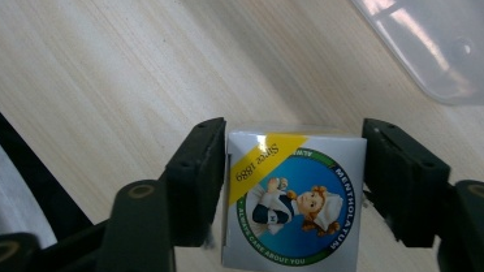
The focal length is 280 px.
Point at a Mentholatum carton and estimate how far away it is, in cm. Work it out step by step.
Location: (294, 177)
Endpoints: (227, 196), (360, 205)
Apparent span = √((360 - 227)² + (205 - 196)²) = 133 px
True span ≈ 4.0 cm
Depth = focal length × true span / apparent span = 280 × 4.0 / 133 = 8.4 cm
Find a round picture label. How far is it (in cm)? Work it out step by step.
Location: (297, 208)
Endpoints: (257, 250), (346, 174)
Apparent span = √((346 - 257)² + (250 - 174)²) = 117 px
True span ≈ 3.5 cm
Depth = focal length × true span / apparent span = 280 × 3.5 / 117 = 8.4 cm
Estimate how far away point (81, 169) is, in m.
0.157
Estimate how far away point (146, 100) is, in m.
0.154
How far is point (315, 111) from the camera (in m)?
0.152
